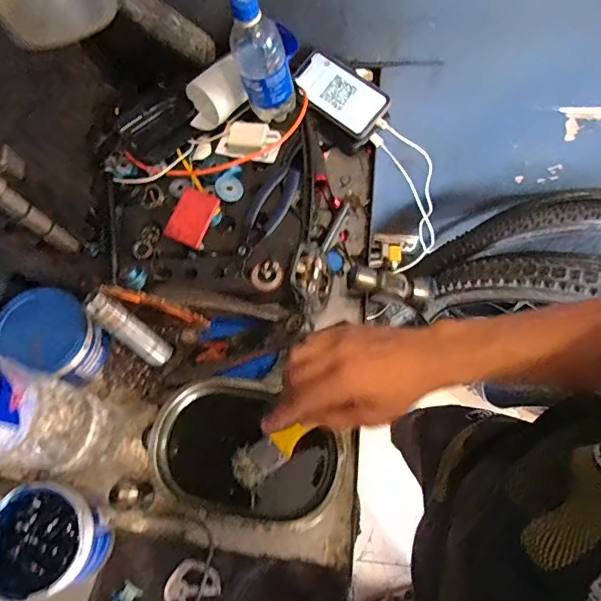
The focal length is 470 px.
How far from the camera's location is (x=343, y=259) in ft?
2.127

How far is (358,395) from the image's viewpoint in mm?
382

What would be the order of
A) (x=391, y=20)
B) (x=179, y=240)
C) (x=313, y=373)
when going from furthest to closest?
(x=391, y=20)
(x=179, y=240)
(x=313, y=373)

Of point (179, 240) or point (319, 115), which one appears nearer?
point (179, 240)

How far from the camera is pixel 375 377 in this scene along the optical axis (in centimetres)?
38.4

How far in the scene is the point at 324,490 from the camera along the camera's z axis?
538 millimetres

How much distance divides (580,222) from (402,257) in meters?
0.422

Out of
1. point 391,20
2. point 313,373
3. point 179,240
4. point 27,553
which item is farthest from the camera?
point 391,20

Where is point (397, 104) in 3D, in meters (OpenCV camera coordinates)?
(0.173, -0.348, 0.832)

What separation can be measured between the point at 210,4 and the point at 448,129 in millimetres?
459

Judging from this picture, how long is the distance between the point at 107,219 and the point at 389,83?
1.661ft

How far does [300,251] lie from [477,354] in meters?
0.246

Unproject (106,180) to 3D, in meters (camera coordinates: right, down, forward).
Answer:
(-0.261, -0.162, 0.633)

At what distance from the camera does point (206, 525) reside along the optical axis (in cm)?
53.0

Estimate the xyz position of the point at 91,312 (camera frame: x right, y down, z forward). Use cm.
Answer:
(-22.0, 1.3, 49.5)

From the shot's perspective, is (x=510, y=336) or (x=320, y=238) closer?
(x=510, y=336)

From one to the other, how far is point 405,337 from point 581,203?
795 mm

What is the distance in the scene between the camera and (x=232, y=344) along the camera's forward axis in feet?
1.805

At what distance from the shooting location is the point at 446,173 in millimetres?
994

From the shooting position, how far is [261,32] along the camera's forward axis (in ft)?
1.804

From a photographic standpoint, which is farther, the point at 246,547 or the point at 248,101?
the point at 248,101

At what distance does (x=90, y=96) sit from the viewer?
651 millimetres

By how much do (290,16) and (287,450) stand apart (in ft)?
2.041
